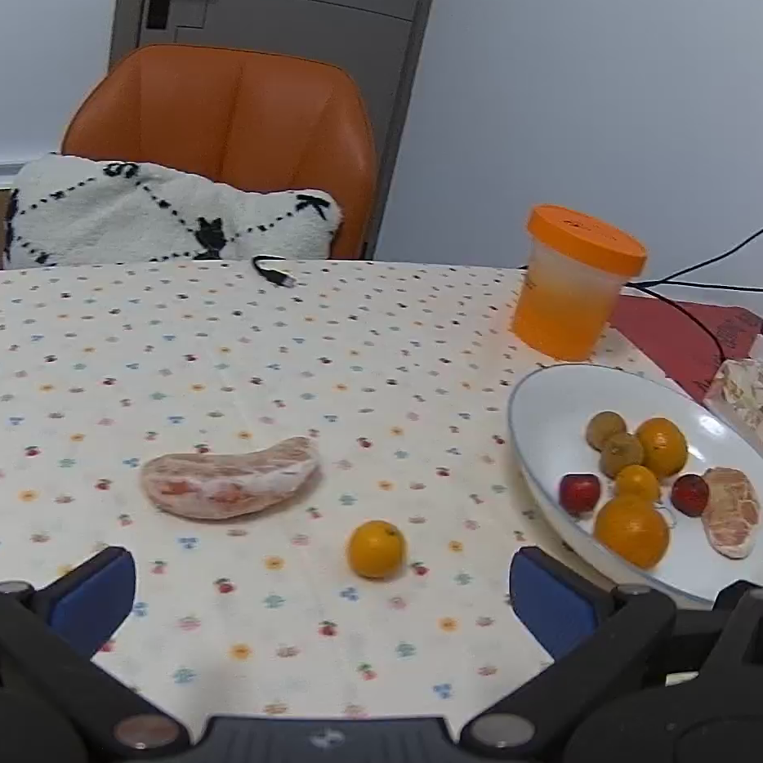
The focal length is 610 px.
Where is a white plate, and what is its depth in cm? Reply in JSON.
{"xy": [545, 418], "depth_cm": 34.9}
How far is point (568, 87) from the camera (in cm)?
110.7
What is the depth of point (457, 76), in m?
1.443
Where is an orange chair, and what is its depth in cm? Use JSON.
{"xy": [222, 132], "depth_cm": 86.3}
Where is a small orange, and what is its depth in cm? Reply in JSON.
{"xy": [377, 549], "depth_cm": 25.0}
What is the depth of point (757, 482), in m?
0.323
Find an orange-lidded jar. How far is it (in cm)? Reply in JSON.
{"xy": [573, 292], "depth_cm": 43.9}
